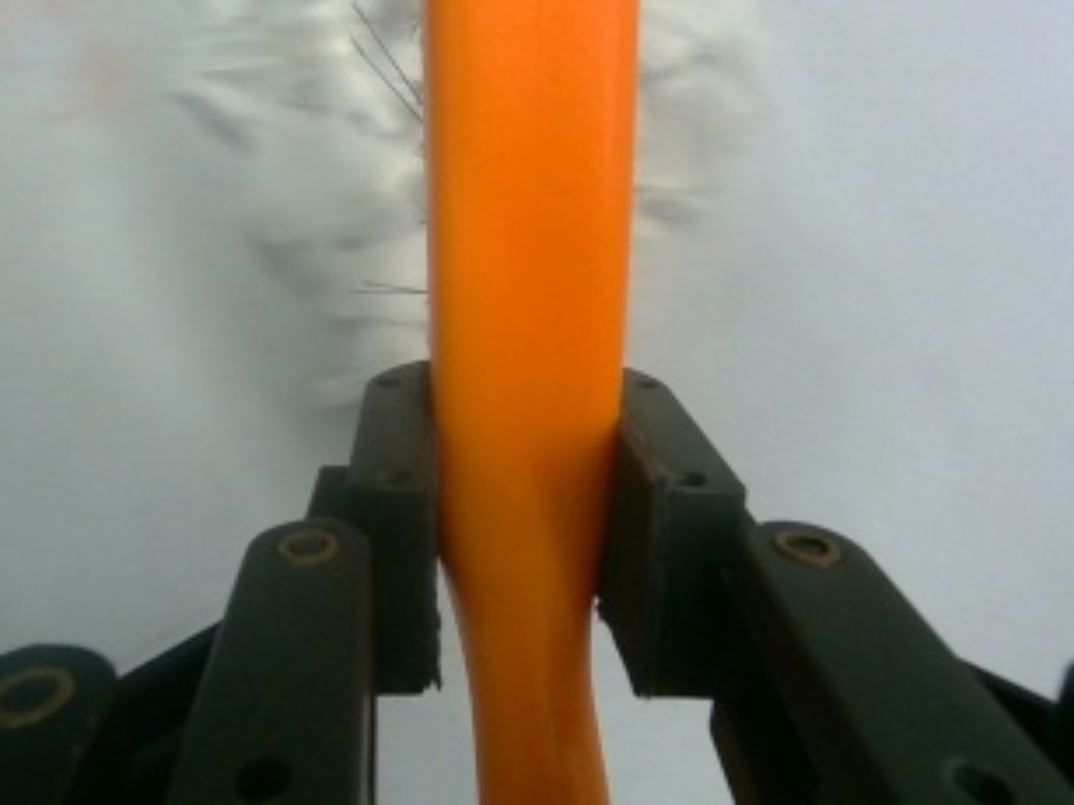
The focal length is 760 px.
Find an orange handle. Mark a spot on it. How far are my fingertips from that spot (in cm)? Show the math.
Where the fingertips would meet: pixel (503, 428), depth ≈ 11.2 cm
Orange handle: pixel (530, 26), depth ≈ 7.7 cm
Forward = object depth - fingertip depth = 7.7 - 11.2 = -3.5 cm
Right of the fingertips ≈ 0.0 cm
Down from the fingertips ≈ -4.3 cm
Total distance = √(forward² + right² + down²) = √((-3.5)² + 0.0² + (-4.3)²) = 5.5 cm
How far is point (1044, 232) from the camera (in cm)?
24.2
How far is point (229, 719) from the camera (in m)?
0.05
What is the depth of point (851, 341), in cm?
23.0
